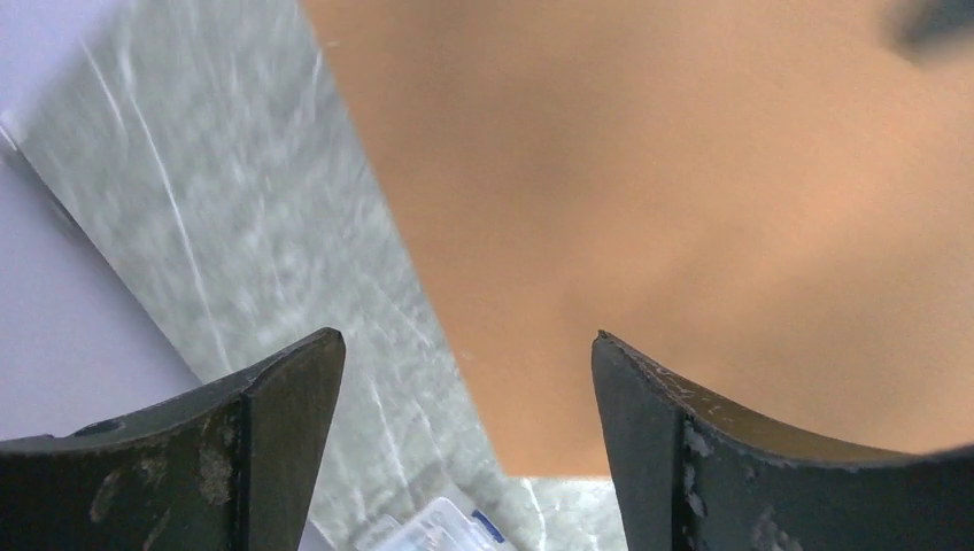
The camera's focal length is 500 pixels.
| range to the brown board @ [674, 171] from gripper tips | 12cm |
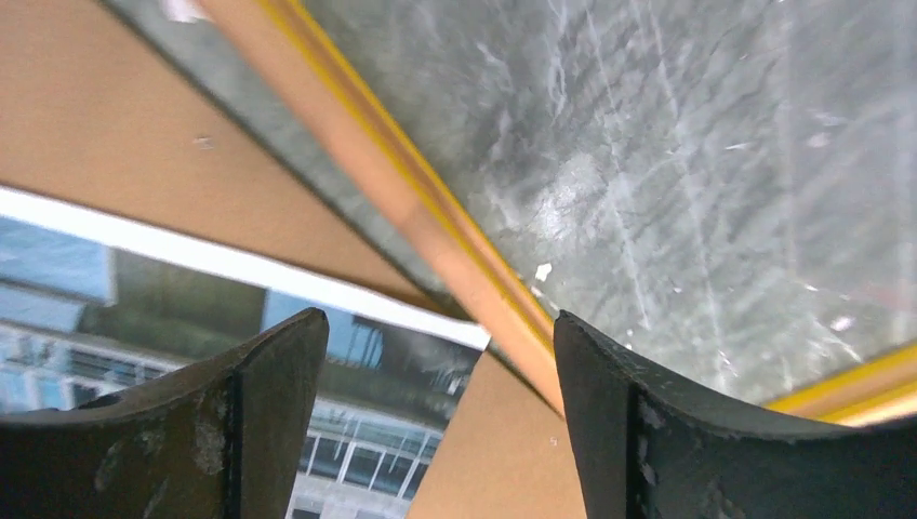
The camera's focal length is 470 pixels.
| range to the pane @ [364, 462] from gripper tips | 15cm |
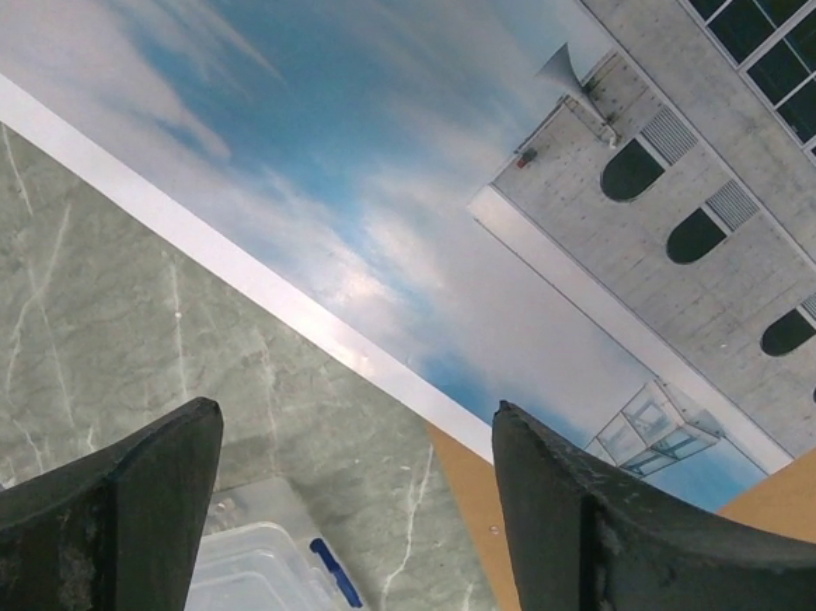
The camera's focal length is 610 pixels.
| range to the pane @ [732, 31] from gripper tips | 16cm |
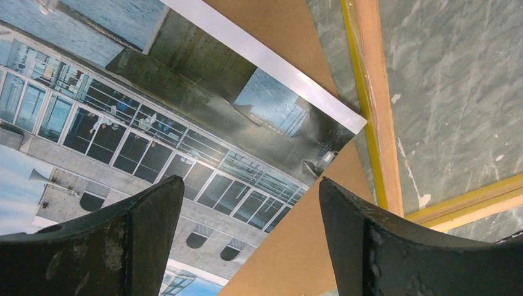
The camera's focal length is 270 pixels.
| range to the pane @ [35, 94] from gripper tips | 15cm |
